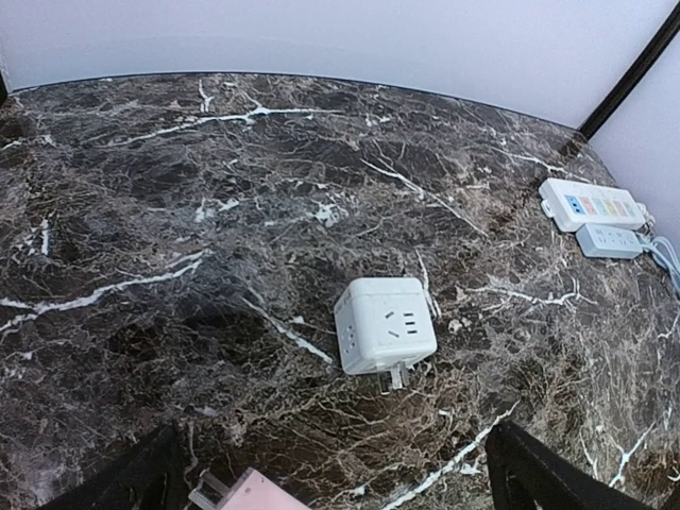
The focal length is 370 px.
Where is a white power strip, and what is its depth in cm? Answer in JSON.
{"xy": [575, 204], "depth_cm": 44.3}
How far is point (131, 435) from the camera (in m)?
0.203
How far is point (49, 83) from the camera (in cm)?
37.2
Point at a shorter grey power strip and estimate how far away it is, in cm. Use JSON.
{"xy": [602, 241], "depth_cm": 42.7}
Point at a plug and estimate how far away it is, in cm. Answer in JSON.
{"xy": [384, 323], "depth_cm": 23.6}
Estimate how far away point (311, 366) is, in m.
0.267
